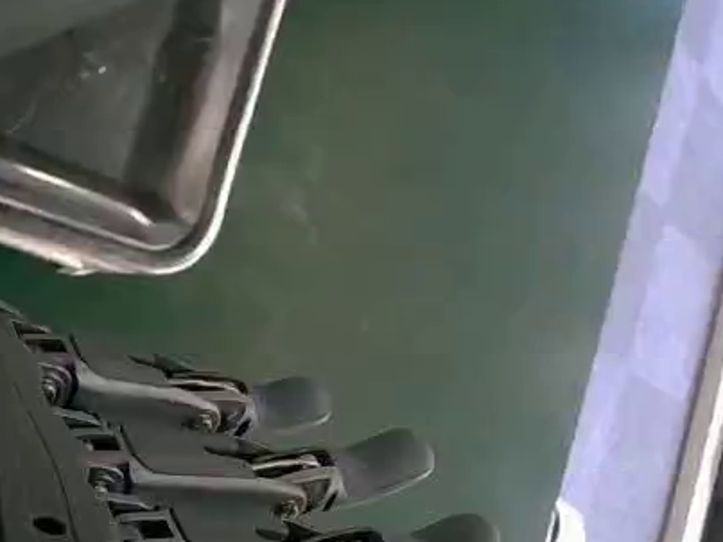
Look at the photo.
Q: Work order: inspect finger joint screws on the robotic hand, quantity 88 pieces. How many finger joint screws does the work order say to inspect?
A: The work order says to inspect 88 pieces.
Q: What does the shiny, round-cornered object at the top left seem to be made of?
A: Shiny metal
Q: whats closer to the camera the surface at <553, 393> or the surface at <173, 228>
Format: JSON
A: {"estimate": "surface at <173, 228>"}
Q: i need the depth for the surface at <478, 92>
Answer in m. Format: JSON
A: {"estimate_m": 0.447}
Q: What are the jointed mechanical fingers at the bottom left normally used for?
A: Gripping and handling objects
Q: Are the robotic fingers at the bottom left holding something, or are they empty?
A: The visible fingers look empty.
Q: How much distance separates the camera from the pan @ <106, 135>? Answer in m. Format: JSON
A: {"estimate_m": 0.212}
